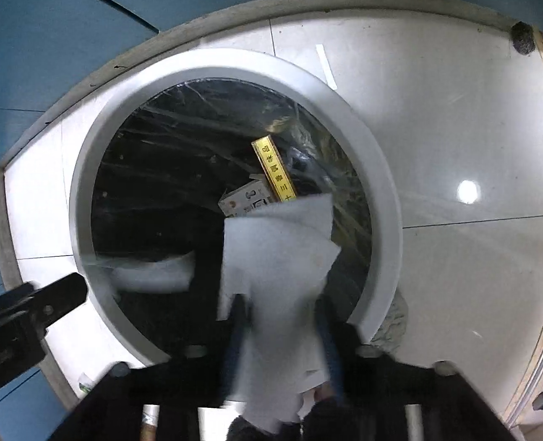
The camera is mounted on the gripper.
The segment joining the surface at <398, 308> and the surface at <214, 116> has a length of 0.373 m.
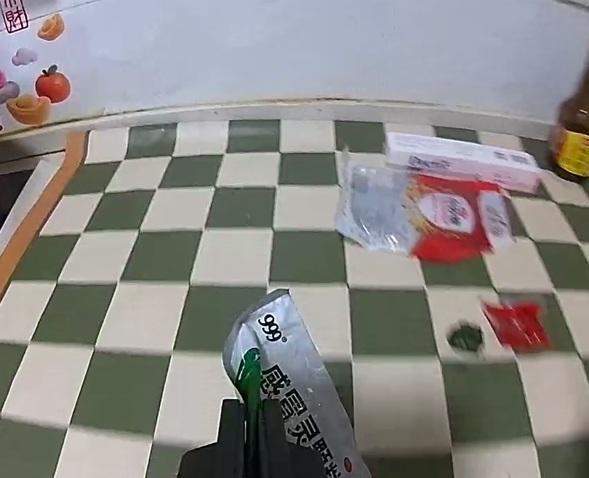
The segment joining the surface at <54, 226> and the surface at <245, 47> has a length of 0.348 m.
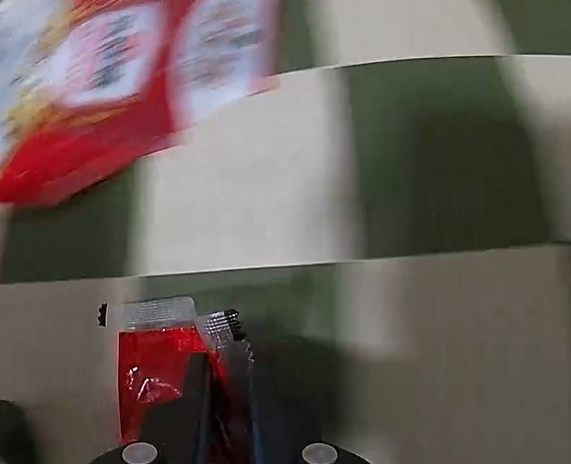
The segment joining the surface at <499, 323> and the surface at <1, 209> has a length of 0.186 m.
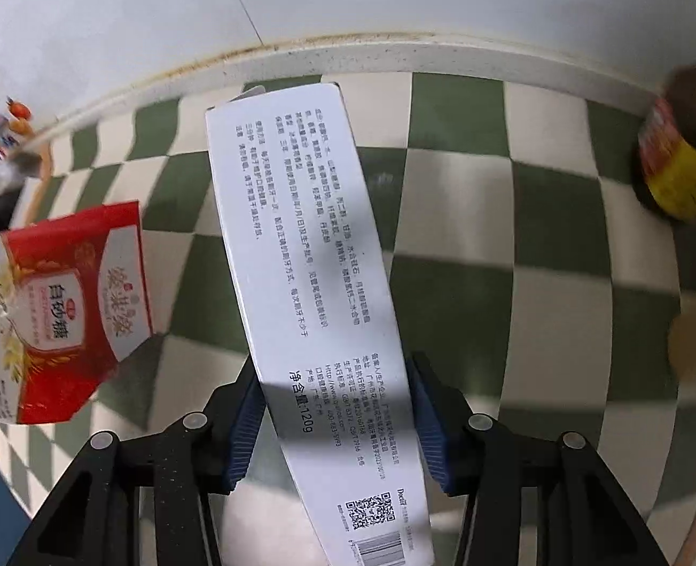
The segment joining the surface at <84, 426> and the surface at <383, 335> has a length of 0.303 m.
